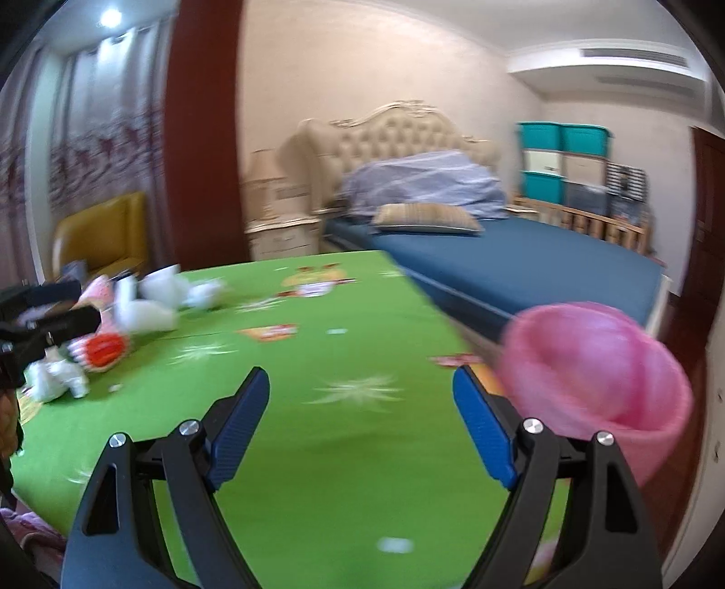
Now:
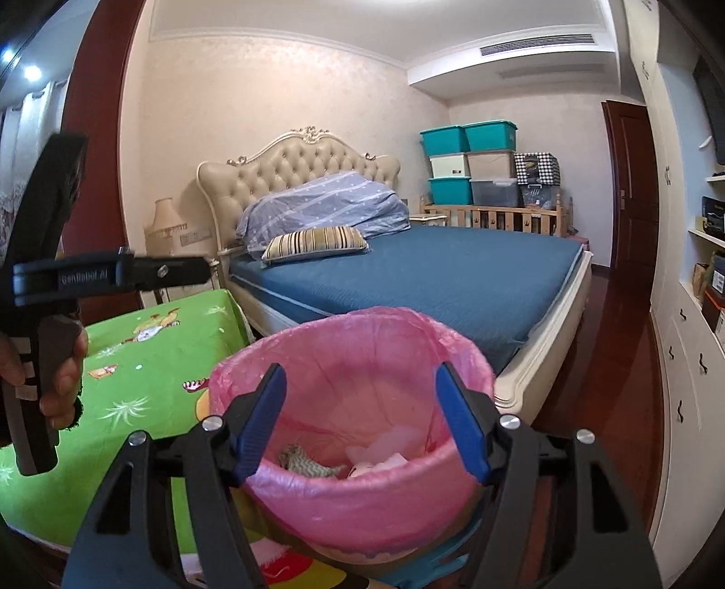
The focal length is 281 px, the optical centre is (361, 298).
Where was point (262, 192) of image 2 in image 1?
[366, 158]
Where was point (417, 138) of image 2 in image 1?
[513, 128]
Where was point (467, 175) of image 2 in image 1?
[560, 174]
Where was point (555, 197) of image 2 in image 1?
[641, 214]
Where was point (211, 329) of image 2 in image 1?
[413, 295]
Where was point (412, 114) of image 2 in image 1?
[510, 103]
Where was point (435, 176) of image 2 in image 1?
[530, 169]
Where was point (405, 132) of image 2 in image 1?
[503, 119]
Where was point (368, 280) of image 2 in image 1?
[494, 265]
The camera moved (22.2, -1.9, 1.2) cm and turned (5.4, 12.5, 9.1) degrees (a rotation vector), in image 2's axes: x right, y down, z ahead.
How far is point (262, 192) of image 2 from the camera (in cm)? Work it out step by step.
Match in image 1: (366, 158)
Lens distortion: too large to triangulate
Estimated depth: about 202.8 cm
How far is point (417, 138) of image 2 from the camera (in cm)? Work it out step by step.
Match in image 1: (513, 128)
Lens distortion: too large to triangulate
Estimated depth: about 317.0 cm
